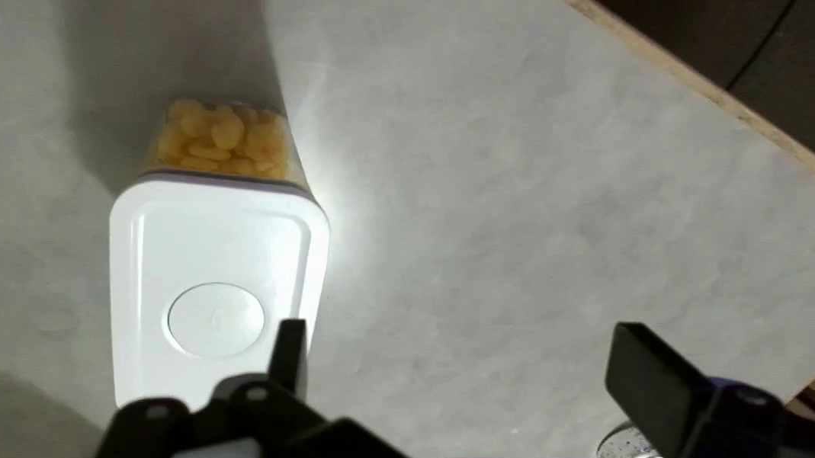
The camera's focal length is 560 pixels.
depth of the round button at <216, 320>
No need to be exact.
0.30 m
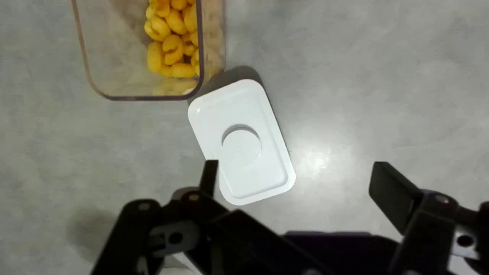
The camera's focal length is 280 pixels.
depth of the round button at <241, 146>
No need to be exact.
0.38 m
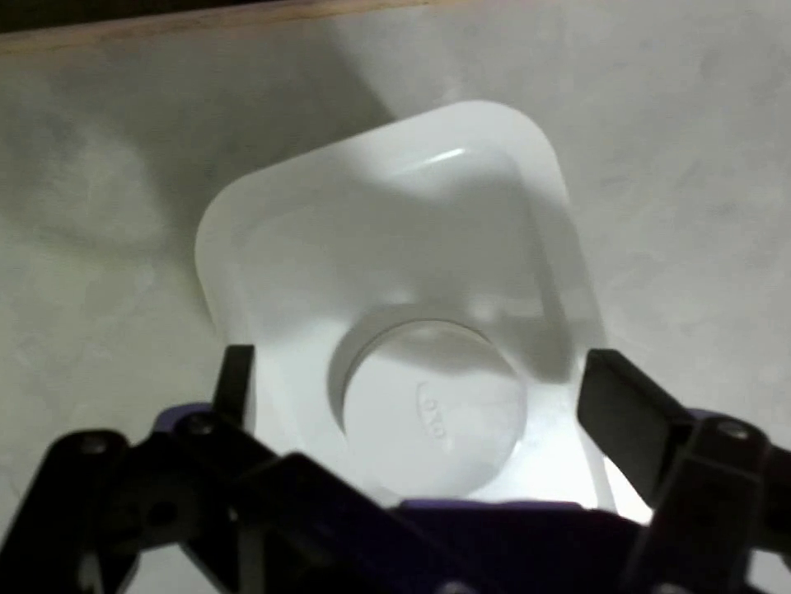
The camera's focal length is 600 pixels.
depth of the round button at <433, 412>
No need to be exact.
0.17 m
